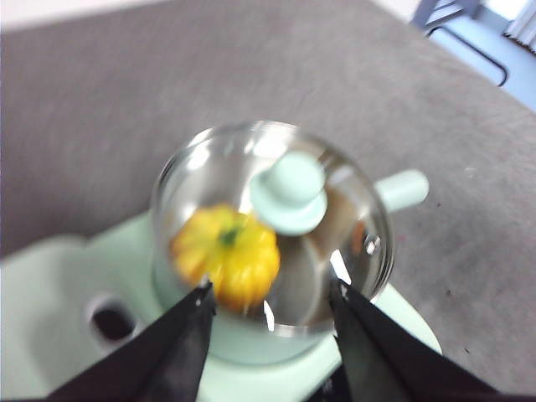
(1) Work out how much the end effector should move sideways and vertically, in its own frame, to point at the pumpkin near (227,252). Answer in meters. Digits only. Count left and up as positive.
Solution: (+0.033, -0.052)
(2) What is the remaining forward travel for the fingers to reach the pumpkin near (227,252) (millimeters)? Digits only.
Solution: 126
